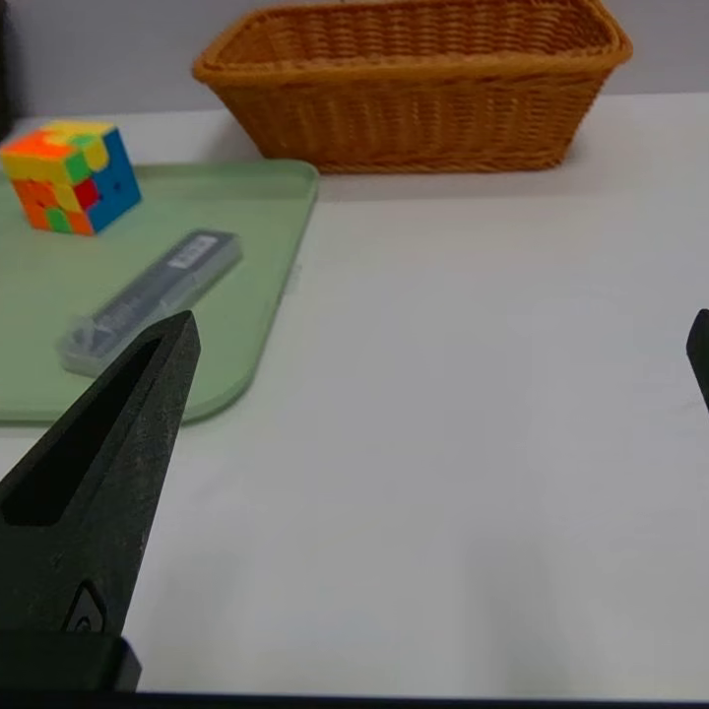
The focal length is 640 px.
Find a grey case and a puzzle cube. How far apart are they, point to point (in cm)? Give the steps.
Grey case: at (154, 296), depth: about 33.8 cm
Puzzle cube: at (71, 177), depth: about 40.0 cm
Offset in the image plane: about 11.1 cm
Depth offset = 40.0 - 33.8 = 6.2 cm
Distance = sqrt(offset in the image plane^2 + depth offset^2) = sqrt(11.1^2 + 6.2^2) = 12.7 cm
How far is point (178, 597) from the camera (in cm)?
22.4
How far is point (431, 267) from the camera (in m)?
0.375
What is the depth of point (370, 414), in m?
0.286
